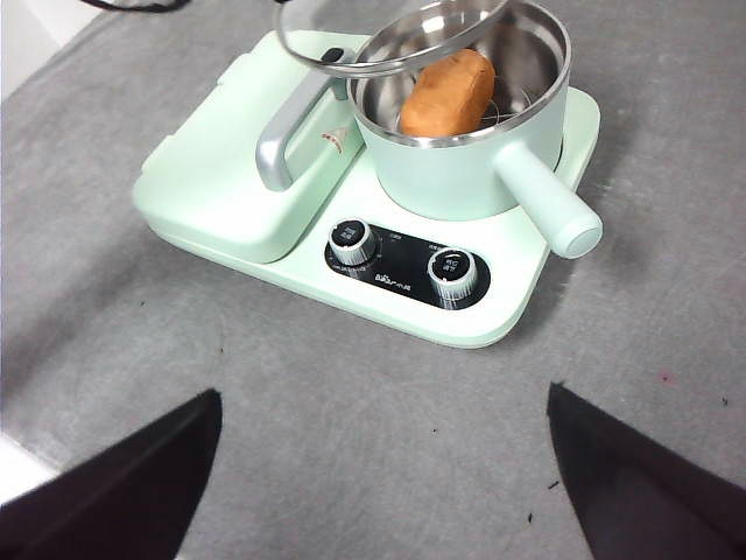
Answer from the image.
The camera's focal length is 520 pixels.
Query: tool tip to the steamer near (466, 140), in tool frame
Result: right 53 mm, up 33 mm and forward 241 mm
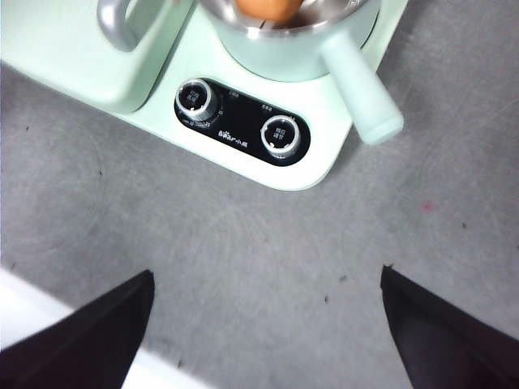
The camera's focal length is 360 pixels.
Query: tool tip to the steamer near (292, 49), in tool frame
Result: right 19 mm, up 74 mm and forward 186 mm
